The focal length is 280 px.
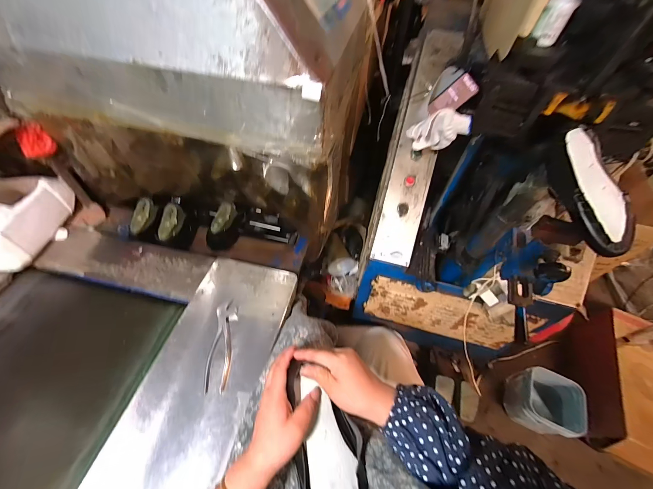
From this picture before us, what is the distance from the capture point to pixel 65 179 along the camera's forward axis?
2.678ft

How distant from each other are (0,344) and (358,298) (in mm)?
1022

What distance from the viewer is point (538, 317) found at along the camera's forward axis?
3.114 feet

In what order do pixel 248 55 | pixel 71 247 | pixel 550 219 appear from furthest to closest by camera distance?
pixel 71 247
pixel 550 219
pixel 248 55

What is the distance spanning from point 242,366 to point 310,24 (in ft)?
2.135

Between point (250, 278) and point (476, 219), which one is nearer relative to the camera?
point (250, 278)

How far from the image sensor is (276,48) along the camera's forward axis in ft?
1.467

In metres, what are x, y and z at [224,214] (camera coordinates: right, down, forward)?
(-0.298, -0.088, 0.830)

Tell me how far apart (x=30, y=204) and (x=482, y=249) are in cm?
125.1

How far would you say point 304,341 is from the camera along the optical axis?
0.581 m

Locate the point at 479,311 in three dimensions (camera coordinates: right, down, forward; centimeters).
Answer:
(53.8, 23.5, 100.2)

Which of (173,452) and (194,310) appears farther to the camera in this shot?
(194,310)

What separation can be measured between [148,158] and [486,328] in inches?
48.74

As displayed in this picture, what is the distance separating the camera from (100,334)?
26.73 inches

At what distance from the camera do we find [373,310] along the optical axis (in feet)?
3.930

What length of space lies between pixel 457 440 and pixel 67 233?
1.050 meters

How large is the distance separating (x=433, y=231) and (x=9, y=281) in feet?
4.061

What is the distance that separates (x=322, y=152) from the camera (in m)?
0.574

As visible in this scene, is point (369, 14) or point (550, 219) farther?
point (369, 14)

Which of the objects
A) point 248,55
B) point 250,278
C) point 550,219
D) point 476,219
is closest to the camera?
point 248,55

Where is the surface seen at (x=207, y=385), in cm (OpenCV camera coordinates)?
(-23.5, 27.9, 56.5)

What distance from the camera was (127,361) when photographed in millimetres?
602

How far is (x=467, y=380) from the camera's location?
125.3 centimetres
